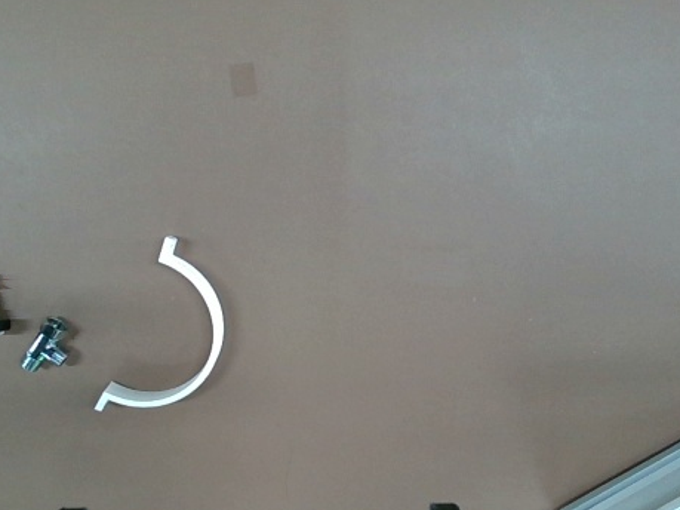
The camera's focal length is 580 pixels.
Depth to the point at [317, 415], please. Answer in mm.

599 millimeters.

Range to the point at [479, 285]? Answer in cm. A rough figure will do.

60 centimeters.

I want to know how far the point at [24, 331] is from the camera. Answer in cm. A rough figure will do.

56 centimeters.

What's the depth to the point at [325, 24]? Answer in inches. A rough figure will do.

22 inches.

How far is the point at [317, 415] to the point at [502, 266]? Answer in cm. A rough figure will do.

25 centimeters.

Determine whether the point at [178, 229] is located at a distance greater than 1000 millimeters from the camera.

No.

